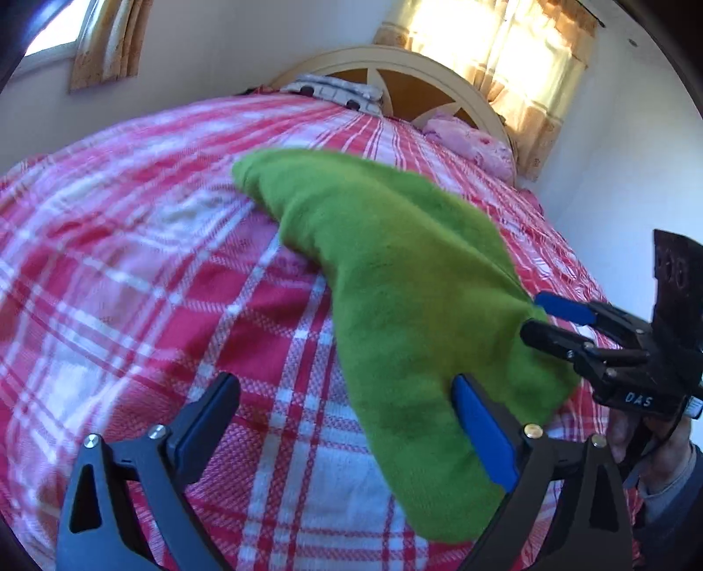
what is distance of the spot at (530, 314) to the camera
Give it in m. 0.16 m
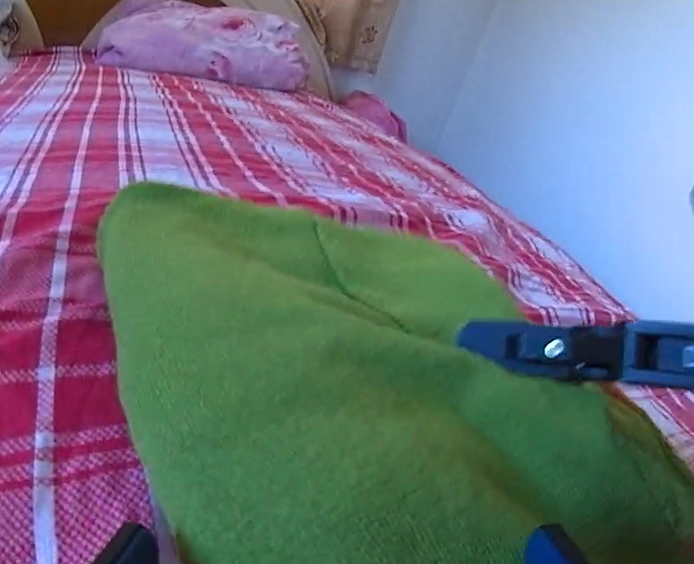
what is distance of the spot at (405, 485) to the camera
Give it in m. 0.12 m
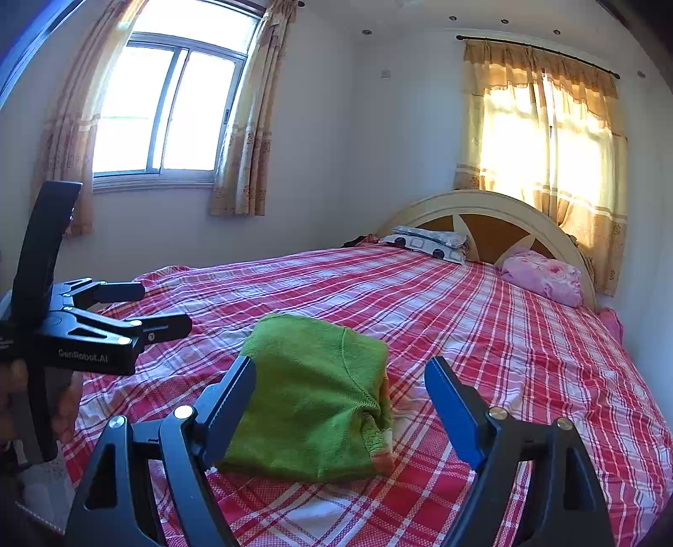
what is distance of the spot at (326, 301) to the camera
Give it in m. 0.68 m
